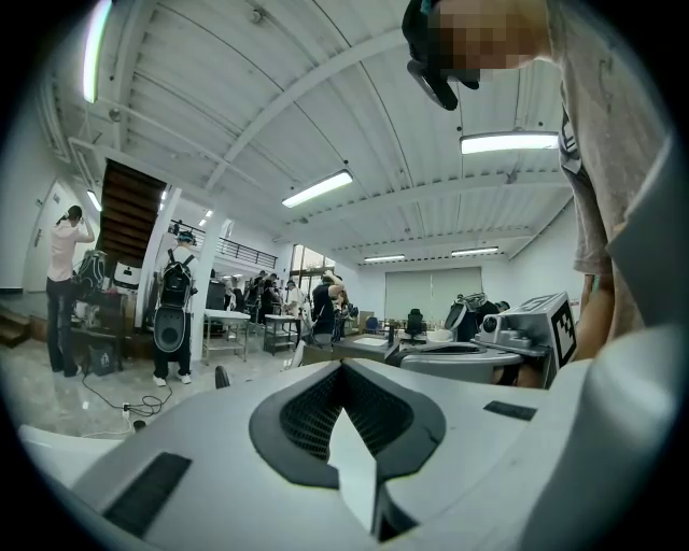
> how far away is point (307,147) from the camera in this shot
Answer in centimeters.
That's 160.8 cm.
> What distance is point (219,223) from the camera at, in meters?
It's about 2.285 m away.
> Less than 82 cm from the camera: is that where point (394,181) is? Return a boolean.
False
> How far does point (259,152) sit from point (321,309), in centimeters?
It's about 210.4 cm.
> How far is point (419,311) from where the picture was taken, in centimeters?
About 500.8 cm.
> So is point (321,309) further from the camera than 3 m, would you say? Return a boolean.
False
